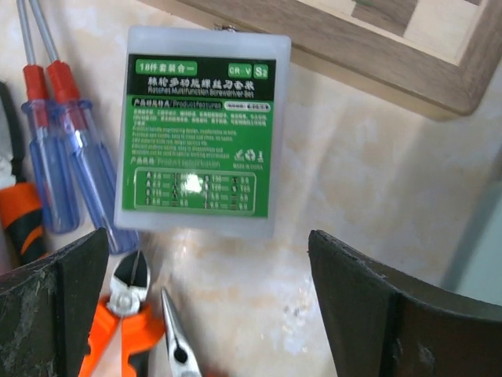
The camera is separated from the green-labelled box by 6.8 in.
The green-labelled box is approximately 3.2 in in width.
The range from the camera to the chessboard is 7.3 in.
